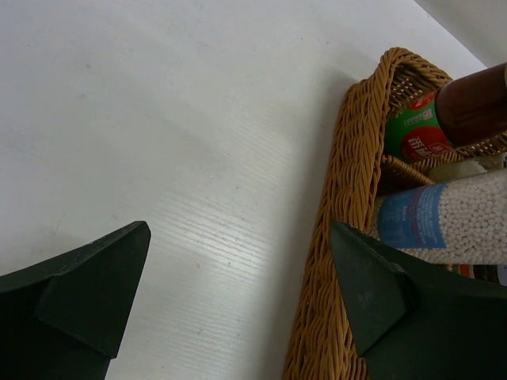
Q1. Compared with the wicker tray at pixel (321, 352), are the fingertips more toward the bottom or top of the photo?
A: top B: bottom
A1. A

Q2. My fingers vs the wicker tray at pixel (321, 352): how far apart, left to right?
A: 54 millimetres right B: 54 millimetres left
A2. A

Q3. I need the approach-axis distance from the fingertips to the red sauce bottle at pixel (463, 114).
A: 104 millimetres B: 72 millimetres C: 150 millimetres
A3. A

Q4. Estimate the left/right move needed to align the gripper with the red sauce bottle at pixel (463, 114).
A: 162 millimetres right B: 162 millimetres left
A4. A

